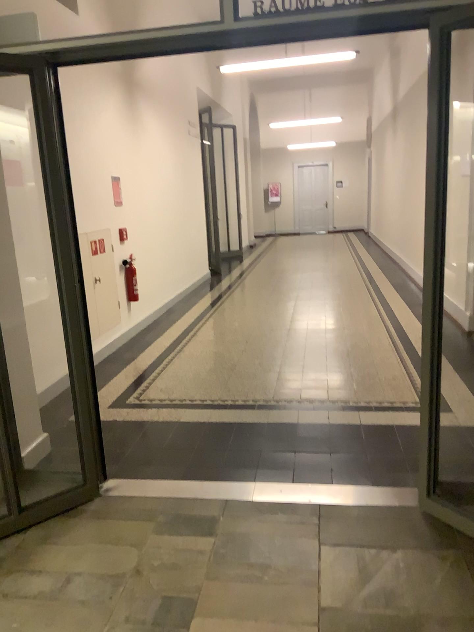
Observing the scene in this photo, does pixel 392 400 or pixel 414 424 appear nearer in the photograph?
pixel 414 424

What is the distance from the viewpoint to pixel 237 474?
114 inches

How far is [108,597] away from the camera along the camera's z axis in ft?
6.71

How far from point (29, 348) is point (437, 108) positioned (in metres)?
3.17

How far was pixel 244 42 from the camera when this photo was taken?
2086mm

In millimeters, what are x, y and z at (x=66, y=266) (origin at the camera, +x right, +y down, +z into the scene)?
(-790, -198, 2451)

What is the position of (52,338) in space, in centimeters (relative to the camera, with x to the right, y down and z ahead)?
(-145, 23, 414)

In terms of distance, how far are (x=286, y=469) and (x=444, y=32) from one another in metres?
2.22

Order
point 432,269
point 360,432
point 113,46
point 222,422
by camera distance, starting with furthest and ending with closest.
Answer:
point 222,422 → point 360,432 → point 113,46 → point 432,269

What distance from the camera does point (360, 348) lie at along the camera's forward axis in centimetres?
499

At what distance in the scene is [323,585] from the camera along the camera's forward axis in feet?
6.72

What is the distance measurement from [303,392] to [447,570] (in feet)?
6.72

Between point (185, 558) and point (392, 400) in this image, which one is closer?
point (185, 558)

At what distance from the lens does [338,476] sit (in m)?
2.83

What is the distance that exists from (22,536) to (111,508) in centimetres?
42

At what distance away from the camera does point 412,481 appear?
2.74 m

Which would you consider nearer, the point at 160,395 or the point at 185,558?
the point at 185,558

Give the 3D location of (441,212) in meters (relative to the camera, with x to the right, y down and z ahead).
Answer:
(0.83, -0.39, 2.12)

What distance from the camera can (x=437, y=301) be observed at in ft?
7.09

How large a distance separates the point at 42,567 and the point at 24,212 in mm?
2644

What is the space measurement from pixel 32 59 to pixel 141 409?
244 centimetres

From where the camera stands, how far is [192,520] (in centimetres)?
251

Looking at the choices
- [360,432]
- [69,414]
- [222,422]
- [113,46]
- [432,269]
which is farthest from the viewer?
[69,414]
